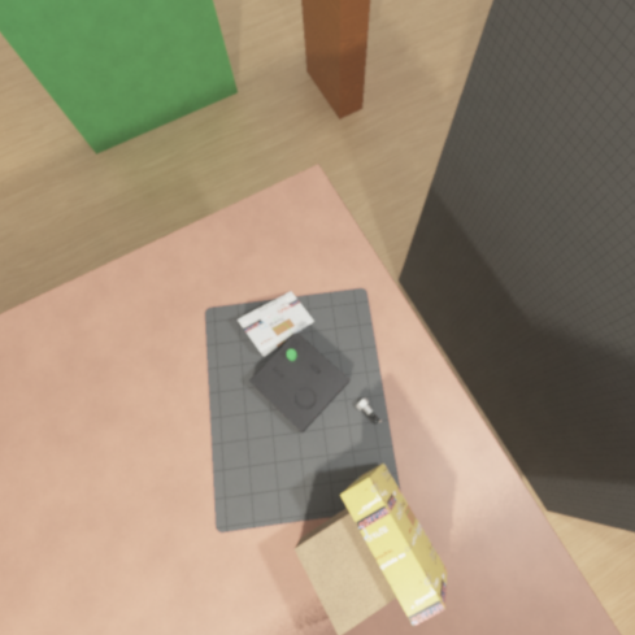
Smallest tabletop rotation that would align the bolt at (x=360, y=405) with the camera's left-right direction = 49°
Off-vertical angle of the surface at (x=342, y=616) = 90°
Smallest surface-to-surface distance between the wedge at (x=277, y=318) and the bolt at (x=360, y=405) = 0.139 metres
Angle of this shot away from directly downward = 18°
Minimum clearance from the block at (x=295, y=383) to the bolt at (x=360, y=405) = 0.030 metres
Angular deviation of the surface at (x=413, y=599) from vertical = 72°
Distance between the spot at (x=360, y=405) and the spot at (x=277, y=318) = 0.179 metres
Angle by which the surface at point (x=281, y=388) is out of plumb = 90°
